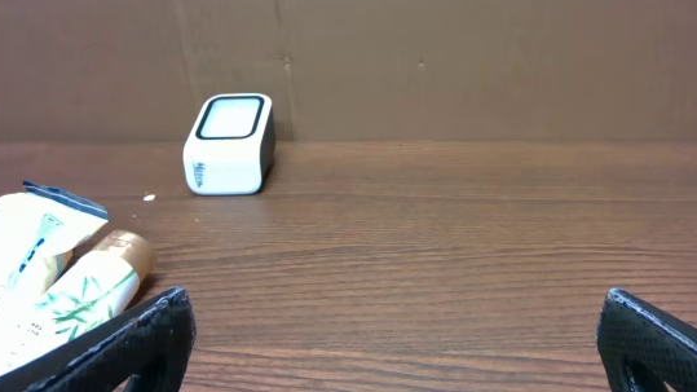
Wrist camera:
With pixel x growing to the right, is the x of the small white bottle at (91, 294) minus the x of the white barcode scanner negative or positive?
Options: positive | negative
negative
Sideways bump of the white barcode scanner with the gripper: leading edge is left or right, camera view?
Options: left | right
left
In a depth map from this camera where larger values mean farther, would the small white bottle at (91, 294) have a larger value than the white barcode scanner?
Options: no | yes
no
Because of the small white bottle at (91, 294), which side of the frame is the safe lane, left or right?
Options: right | left
right
Moving the small white bottle at (91, 294) and the white barcode scanner only sideways so that one eclipses the other as seen from the camera, which does the eclipsing, the white barcode scanner or the small white bottle at (91, 294)?
Options: the small white bottle | the white barcode scanner
the small white bottle
If paint floods the photo upward from the bottom, does the small white bottle at (91, 294) stay clear of it longer than the white barcode scanner?
Options: no | yes
no
